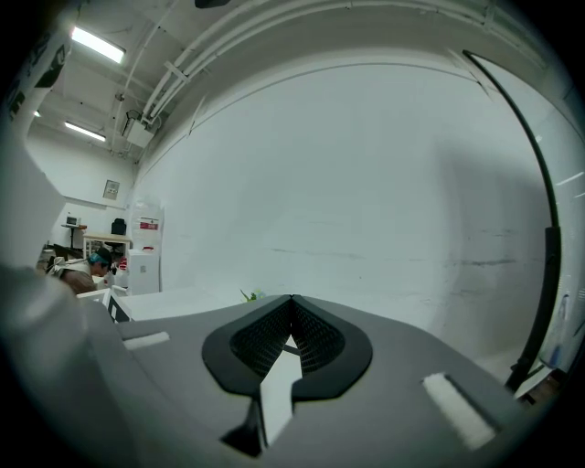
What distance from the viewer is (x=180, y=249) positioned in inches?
32.74

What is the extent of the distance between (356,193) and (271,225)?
338 mm

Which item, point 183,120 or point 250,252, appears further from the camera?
point 183,120

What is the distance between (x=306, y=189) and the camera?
0.51 m

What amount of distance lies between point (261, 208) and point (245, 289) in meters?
0.36

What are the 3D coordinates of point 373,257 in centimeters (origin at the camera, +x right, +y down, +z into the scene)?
(24.8, 8.4, 39.0)

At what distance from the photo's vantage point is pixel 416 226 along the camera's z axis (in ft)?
1.13

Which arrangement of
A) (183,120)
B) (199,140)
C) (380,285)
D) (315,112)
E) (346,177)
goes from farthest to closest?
(183,120), (199,140), (315,112), (346,177), (380,285)

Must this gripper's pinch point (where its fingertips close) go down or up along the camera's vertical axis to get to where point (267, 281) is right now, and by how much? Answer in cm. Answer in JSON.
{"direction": "down", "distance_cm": 15.3}

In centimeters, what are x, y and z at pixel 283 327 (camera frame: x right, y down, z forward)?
(-0.8, 7.6, 9.4)

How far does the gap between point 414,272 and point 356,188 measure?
1.079 feet

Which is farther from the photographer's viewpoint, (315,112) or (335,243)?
(315,112)

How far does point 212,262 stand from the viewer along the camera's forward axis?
0.67 meters

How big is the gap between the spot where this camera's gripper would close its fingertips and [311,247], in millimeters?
372

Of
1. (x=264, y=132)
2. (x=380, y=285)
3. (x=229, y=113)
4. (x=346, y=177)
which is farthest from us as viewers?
(x=229, y=113)

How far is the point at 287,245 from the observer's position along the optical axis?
0.51m

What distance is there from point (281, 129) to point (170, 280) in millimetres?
1366

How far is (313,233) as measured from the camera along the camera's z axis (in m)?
0.48

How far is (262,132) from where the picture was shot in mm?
643

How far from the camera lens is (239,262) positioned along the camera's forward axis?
1.936 ft

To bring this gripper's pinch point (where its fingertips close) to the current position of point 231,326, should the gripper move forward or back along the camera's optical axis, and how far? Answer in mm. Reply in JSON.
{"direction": "back", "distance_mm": 45}

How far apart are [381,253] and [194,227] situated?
3.283ft

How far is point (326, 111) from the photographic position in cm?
51.3

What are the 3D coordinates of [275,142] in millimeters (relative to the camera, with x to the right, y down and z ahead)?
(-87, -428, 598)

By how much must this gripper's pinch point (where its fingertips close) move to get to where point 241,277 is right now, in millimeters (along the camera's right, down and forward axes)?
(-225, 158, 472)

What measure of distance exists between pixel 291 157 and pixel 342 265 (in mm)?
475
